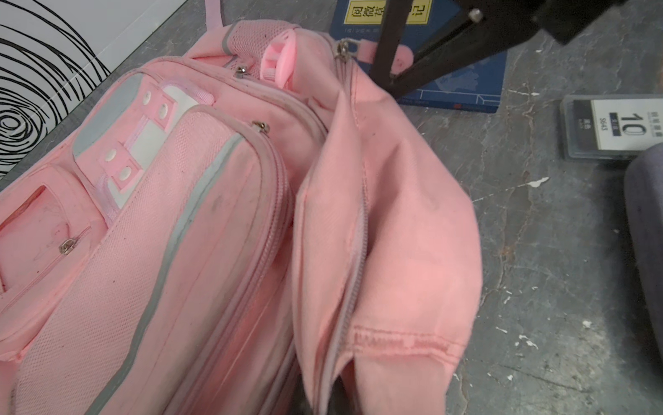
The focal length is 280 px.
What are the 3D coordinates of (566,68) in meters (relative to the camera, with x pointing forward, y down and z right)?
(0.275, -0.118, 0.215)

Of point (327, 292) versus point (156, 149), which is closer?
point (327, 292)

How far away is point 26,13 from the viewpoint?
0.351m

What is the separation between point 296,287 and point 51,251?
0.863 feet

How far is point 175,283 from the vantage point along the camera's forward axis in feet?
0.449

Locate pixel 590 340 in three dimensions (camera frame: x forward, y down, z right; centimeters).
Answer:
(19.3, 8.4, 17.4)

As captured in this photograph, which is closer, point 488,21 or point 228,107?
point 488,21

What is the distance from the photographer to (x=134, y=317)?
15.4 cm

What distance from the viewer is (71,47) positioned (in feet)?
1.297

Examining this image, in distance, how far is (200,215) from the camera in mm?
145

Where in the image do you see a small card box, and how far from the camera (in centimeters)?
(633, 127), 23.3 centimeters

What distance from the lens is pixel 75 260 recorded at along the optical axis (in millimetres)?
211

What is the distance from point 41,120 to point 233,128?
45.3 centimetres

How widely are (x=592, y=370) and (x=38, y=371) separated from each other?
14.04 inches

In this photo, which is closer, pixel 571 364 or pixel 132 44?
pixel 571 364

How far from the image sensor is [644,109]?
0.237m

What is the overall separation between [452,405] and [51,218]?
357 mm

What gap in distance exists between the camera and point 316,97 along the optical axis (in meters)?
0.168
